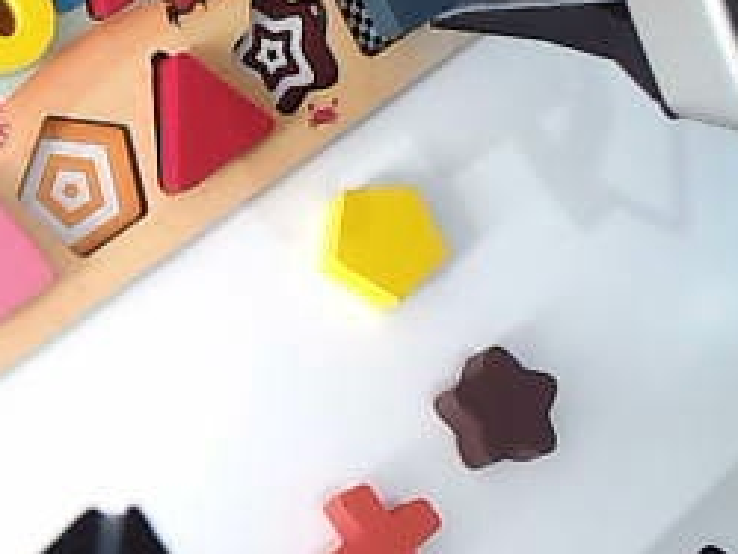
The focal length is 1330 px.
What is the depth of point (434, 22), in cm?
37.7
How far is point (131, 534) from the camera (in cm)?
12.8
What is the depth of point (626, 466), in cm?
39.7
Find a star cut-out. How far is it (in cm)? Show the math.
Position in the image: (496, 410)
Edge pixels: (440, 415), (554, 396)
Span in the image = √((554 - 440)² + (415 - 396)²) = 116 px
Actual span ≈ 3.3 cm
Depth = focal length × actual span / span in the image = 1330 × 3.3 / 116 = 37.8 cm
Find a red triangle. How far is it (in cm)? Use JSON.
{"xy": [211, 122], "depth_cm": 35.6}
